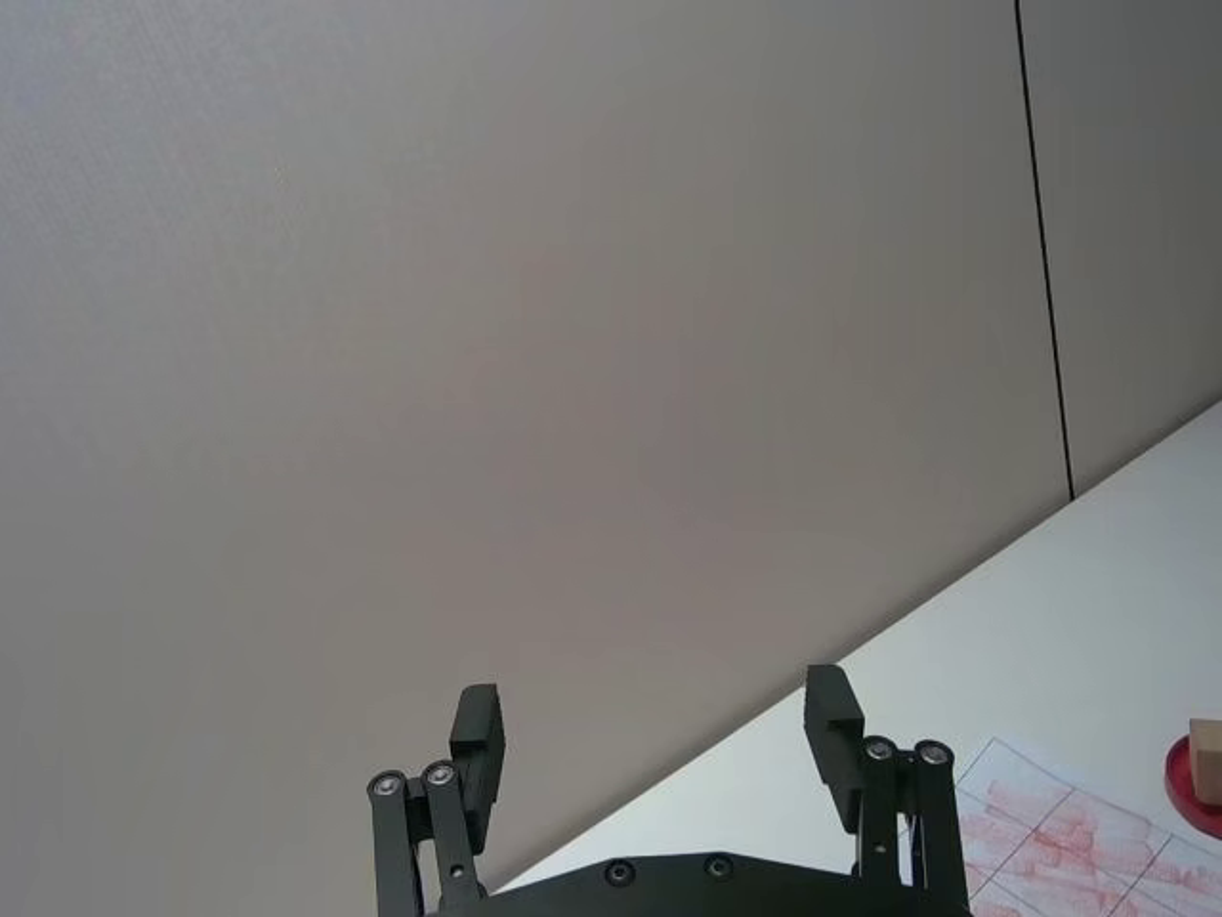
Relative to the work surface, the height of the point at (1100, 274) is 0.151 metres.
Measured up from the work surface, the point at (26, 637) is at 0.179 metres.
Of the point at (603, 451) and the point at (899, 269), the point at (899, 269) is higher.
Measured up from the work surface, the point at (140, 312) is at 0.278 metres.
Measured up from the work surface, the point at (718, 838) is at 0.000 metres.
